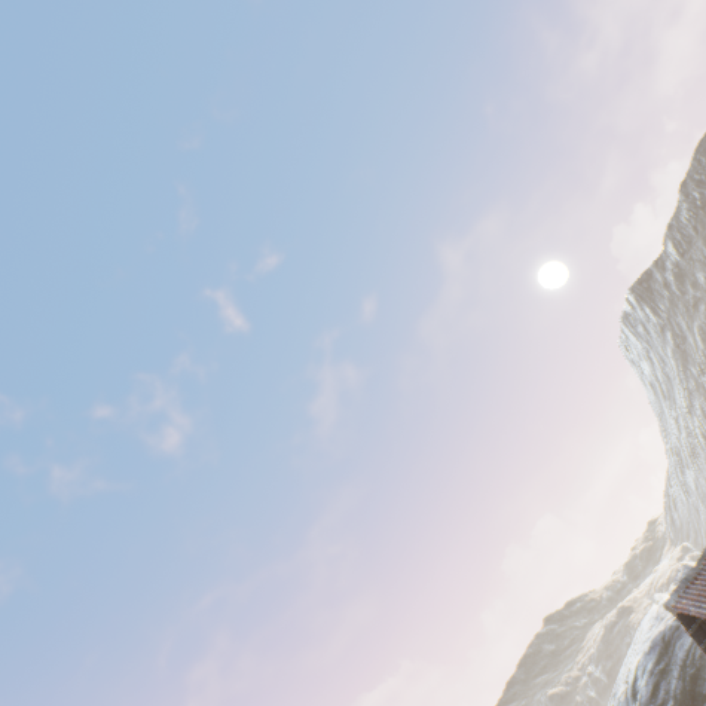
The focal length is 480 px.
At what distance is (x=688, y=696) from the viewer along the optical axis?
24.6 m

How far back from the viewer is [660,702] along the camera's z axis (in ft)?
83.1

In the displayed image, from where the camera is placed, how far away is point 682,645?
2632 cm

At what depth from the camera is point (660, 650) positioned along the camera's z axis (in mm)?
27260

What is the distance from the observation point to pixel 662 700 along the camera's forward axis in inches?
998

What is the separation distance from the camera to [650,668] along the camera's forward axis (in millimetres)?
26937
